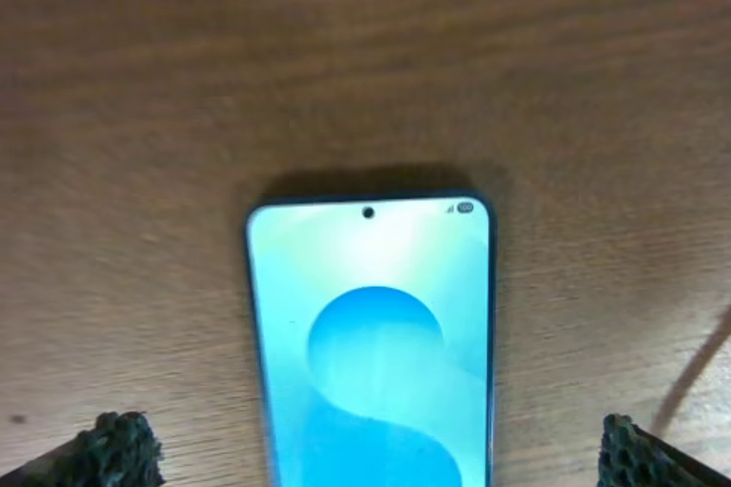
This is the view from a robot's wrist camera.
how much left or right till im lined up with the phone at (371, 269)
0.4 cm left.

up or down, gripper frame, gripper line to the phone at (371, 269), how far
0.6 cm up.

